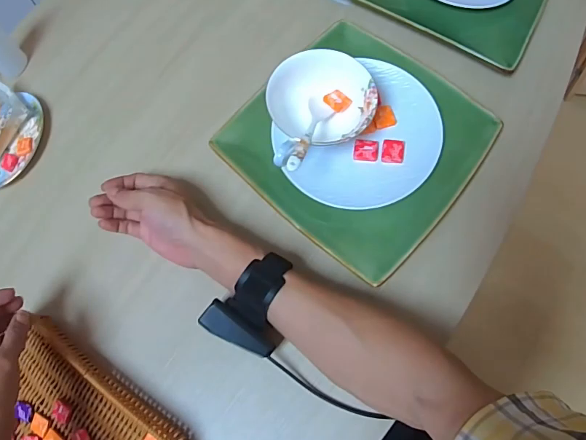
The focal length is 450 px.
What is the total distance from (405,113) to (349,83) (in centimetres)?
6.7

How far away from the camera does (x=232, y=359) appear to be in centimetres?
42.1

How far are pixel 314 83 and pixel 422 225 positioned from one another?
17.9 cm

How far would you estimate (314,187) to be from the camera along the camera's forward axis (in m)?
0.434

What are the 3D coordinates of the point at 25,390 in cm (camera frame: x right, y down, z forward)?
(-30.0, 20.5, 42.0)

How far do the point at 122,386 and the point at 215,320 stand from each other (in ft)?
0.444

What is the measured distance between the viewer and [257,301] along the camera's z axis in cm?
38.4

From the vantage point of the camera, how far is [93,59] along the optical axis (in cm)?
54.2

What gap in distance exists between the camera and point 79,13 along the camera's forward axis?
579mm

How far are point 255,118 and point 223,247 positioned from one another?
15.4 centimetres

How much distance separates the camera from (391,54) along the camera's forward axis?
0.470 meters

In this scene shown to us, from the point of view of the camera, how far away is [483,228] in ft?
1.415

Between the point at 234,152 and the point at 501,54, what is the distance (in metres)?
0.332

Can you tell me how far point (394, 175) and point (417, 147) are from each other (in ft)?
0.125

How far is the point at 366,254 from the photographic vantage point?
41.5 centimetres

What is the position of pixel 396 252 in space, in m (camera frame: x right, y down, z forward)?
(0.097, 0.031, 0.412)

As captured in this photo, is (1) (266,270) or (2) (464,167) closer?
(1) (266,270)

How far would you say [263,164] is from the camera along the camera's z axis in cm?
45.5

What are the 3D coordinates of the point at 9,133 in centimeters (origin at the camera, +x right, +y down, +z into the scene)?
(-38.5, -10.7, 51.2)
